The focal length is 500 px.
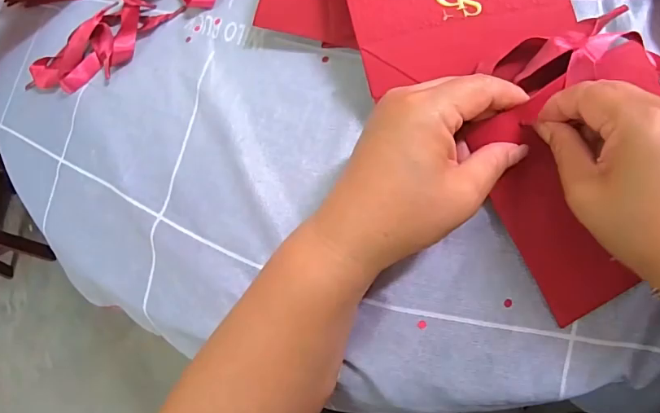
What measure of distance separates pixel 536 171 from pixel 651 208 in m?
0.09

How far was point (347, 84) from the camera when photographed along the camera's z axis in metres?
0.36

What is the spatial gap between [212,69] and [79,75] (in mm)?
155

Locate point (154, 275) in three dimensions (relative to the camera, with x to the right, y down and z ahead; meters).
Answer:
(-0.137, 0.047, 0.368)

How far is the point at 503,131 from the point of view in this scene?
0.27 meters

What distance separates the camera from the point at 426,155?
232mm

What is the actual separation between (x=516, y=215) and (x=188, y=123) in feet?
0.85

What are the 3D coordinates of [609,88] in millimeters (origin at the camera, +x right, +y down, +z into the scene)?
(132, -63, 214)

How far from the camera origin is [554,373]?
0.27 m

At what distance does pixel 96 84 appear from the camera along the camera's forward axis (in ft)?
1.46

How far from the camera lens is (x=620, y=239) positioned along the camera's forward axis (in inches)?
8.24

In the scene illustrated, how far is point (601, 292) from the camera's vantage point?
269mm

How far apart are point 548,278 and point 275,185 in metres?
0.19

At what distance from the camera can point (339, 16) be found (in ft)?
1.12

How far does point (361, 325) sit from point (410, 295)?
0.119 ft

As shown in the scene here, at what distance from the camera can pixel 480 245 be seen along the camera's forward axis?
299 mm

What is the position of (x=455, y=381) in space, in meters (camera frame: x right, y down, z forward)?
(0.075, 0.105, 0.283)
